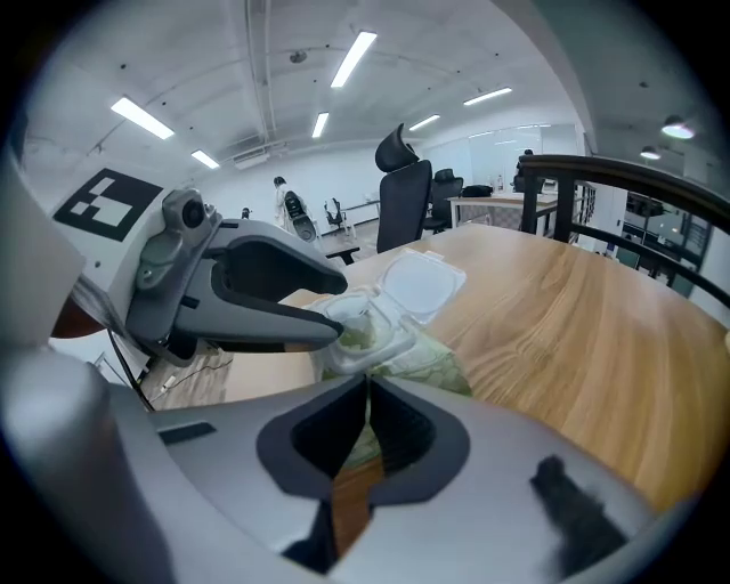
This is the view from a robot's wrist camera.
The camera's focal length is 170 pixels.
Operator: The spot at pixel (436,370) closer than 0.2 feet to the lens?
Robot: no
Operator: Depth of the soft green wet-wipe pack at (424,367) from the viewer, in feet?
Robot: 0.4
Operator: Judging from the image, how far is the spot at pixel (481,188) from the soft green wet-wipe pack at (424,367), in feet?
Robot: 6.5
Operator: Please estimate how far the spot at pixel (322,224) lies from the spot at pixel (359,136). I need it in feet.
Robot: 9.8
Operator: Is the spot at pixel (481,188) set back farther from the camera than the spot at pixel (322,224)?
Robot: no
